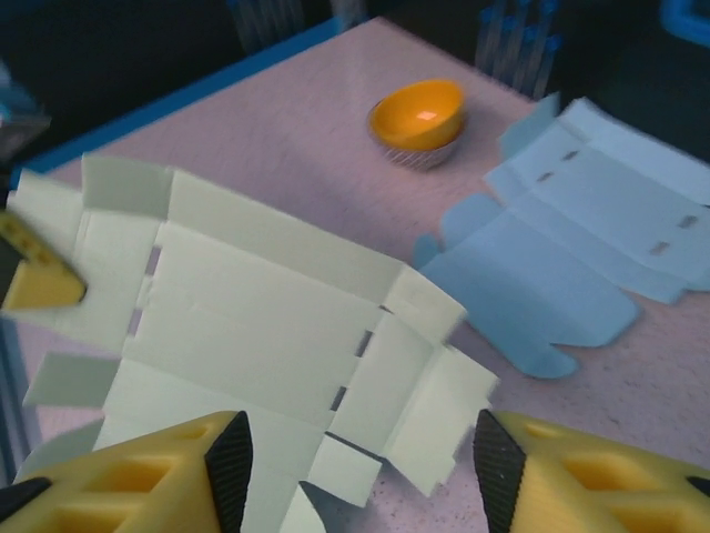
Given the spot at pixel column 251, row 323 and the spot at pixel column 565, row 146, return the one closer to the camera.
spot at pixel column 251, row 323
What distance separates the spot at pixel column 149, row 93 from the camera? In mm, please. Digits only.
722
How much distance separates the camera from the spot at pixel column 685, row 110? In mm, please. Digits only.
456
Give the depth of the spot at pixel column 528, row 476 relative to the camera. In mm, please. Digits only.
66
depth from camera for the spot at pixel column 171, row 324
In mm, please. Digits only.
282
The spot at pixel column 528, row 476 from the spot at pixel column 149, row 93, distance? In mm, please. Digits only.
824
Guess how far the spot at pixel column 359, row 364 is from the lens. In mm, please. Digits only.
289
